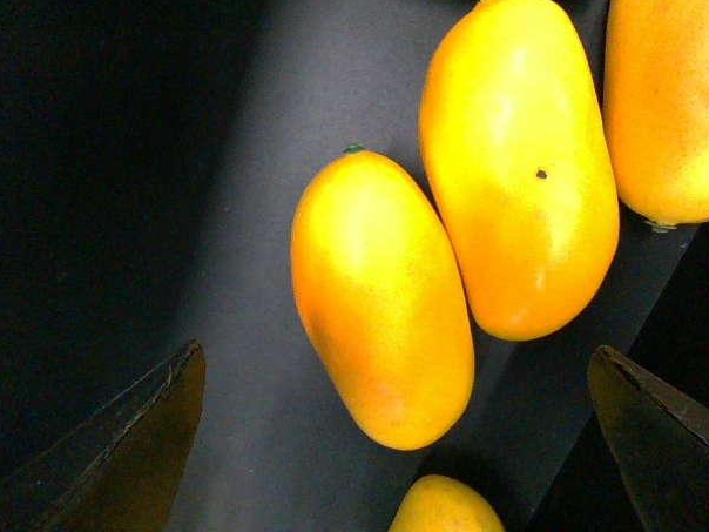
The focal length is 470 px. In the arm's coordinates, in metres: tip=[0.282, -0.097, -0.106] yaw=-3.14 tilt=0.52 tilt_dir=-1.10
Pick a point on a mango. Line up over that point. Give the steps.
Mango: pixel (382, 296)
Spot straight below the gripper: (421, 319)
Error right in the picture: about -0.012 m
Error up in the picture: about 0.007 m
Picture right, in the arm's axes = (cos(yaw), sin(yaw)) = (cos(-3.14), sin(-3.14)) = (-1.000, -0.002)
Picture up, in the arm's axes = (-sin(yaw), cos(yaw)) = (0.002, -1.000)
Move = error right * picture right + error up * picture up = -0.012 * (-1.000, -0.002) + 0.007 * (0.002, -1.000) = (0.012, -0.007) m
New position = tip + move = (0.282, -0.097) + (0.012, -0.007) = (0.294, -0.104) m
Length of the move = sqrt(0.012^2 + (-0.007)^2) = 0.014 m
Already lined up (within 0.02 m)? 0.014 < 0.02, so yes
